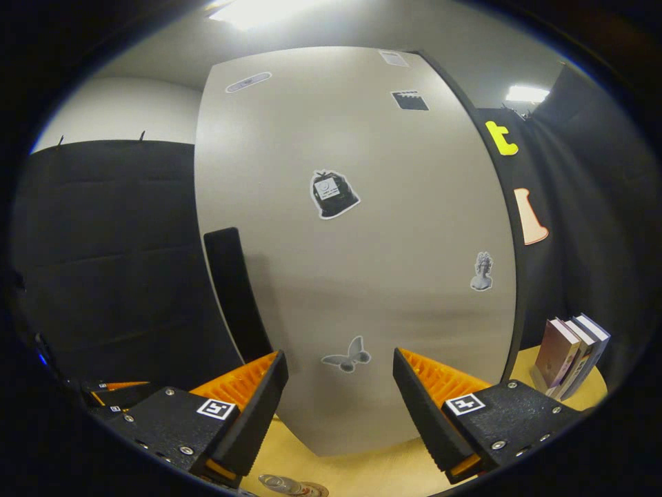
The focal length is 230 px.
- distance camera point (418, 350)
A) 3 inches
B) 7 inches
- B)
- Let me know the depth of point (406, 368).
A) 4 inches
B) 7 inches
- A)
- Is point (400, 201) more in the foreground than point (241, 391)?
A) Yes
B) No
- B)
- Find the distance between point (408, 375) and the camera.
A) 4 inches
B) 7 inches
C) 19 inches
D) 11 inches
- A)
- So how far away from us is point (227, 396) in this picture?
A) 3 inches
B) 7 inches
C) 5 inches
D) 11 inches
- A)
- distance from point (408, 375) to point (227, 396)?
A) 4 inches
B) 13 inches
C) 7 inches
D) 2 inches
- A)
- If you stretched a string from point (418, 350) straight to point (418, 379), how long would it be?
A) 4 inches
B) 2 inches
- A)
- how far away is point (418, 379) from the camera in this shot
A) 9 inches
B) 4 inches
C) 5 inches
D) 2 inches
- B)
